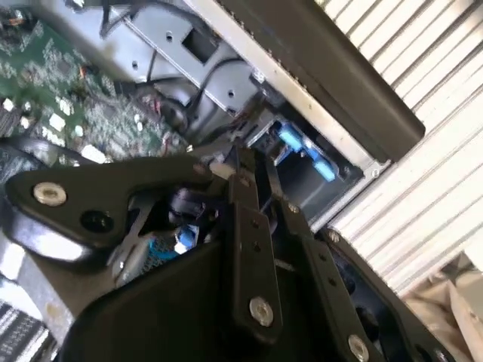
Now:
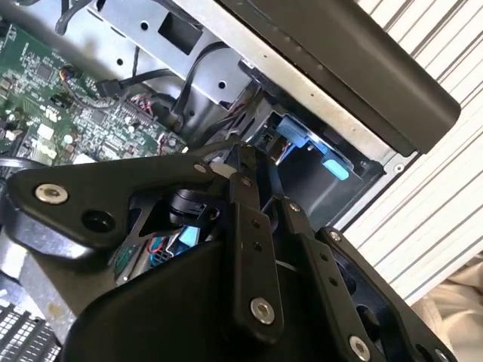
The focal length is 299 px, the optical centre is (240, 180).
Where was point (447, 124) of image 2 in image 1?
[414, 139]
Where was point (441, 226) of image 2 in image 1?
[411, 239]
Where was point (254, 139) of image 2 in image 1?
[255, 142]
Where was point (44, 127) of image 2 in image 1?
[56, 116]
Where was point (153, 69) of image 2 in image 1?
[168, 75]
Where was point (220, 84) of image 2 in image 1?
[229, 93]
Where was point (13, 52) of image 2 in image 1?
[37, 45]
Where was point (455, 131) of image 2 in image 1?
[426, 154]
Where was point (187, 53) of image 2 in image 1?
[203, 64]
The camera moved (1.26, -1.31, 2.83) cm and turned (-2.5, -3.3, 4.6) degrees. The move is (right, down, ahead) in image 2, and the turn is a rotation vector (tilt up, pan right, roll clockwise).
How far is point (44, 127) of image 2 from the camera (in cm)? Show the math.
In image 1: (56, 116)
Lens distortion: small
Corrected for the turn = (56, 116) rotated by (2.5, 3.3, -4.6) degrees = (73, 119)
Disparity in x = 73 - 44 = 29 px
Pixels from centre = 73 - 240 = -167 px
Depth = (focal length * move right - pixels from centre * move ahead) / disparity = (299 * 1.26 - (-167) * 2.83) / 29 = (376.74 - (-472.61)) / 29 = 849.35 / 29 = 29.3 cm
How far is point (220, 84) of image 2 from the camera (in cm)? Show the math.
In image 1: (229, 93)
Lens distortion: small
Corrected for the turn = (229, 93) rotated by (2.5, 3.3, -4.6) degrees = (239, 79)
Disparity in x = 239 - 220 = 19 px
Pixels from centre = 239 - 240 = -1 px
Depth = (focal length * move right - pixels from centre * move ahead) / disparity = (299 * 1.26 - (-1) * 2.83) / 19 = (376.74 - (-2.83)) / 19 = 379.57 / 19 = 20.0 cm
